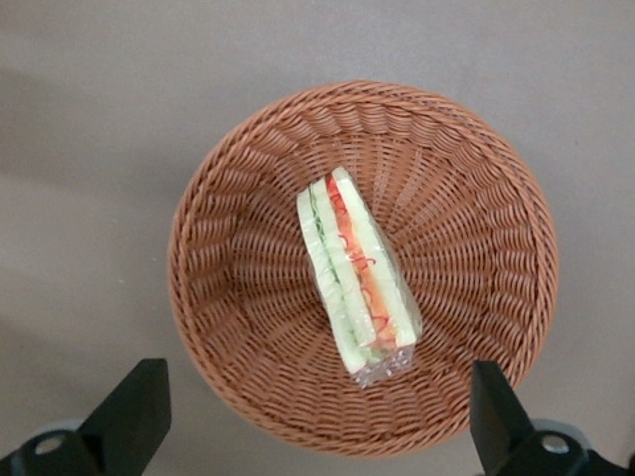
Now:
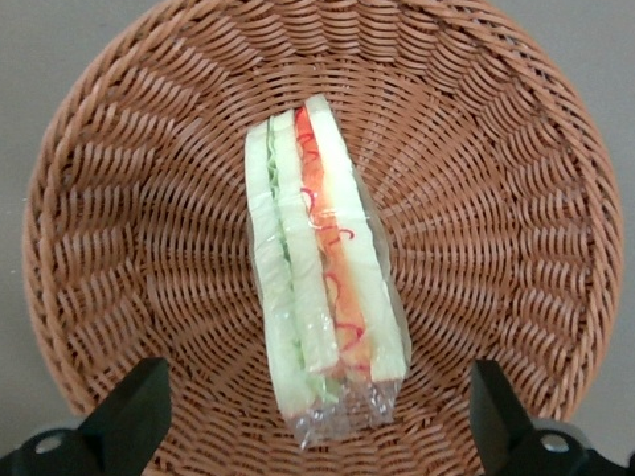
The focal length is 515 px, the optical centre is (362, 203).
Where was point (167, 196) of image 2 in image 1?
[249, 244]
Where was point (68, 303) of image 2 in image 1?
[201, 324]
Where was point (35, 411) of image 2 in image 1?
[182, 398]
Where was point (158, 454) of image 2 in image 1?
[272, 412]
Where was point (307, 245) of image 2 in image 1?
[348, 272]
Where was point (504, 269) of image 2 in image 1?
[484, 259]
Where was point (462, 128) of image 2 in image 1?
[440, 169]
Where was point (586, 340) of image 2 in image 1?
[539, 303]
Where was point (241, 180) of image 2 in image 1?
[297, 228]
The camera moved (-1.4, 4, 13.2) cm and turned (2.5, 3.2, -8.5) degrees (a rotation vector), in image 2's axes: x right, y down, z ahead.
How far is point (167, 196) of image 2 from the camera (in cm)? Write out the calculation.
Match in image 1: (249, 244)
Lens distortion: small
Corrected for the turn = (249, 244) rotated by (-2.5, -3.2, 8.5) degrees = (211, 248)
Parallax in y = 248 - 196 = 52 px
Pixels from centre = 248 - 203 = 45 px
Depth = (focal length * move down - pixels from centre * move ahead) / parallax = (515 * 4 - 45 * 13.2) / 52 = (2060 - 594) / 52 = 1466 / 52 = 28.2 cm
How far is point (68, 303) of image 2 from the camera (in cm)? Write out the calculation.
Match in image 1: (201, 324)
Lens distortion: small
Corrected for the turn = (201, 324) rotated by (-2.5, -3.2, 8.5) degrees = (149, 322)
Parallax in x = 149 - 68 = 81 px
Pixels from centre = 149 - 362 = -213 px
Depth = (focal length * move right - pixels from centre * move ahead) / parallax = (515 * (-1.4) - (-213) * 13.2) / 81 = (-721 - (-2811.6)) / 81 = 2090.6 / 81 = 25.8 cm
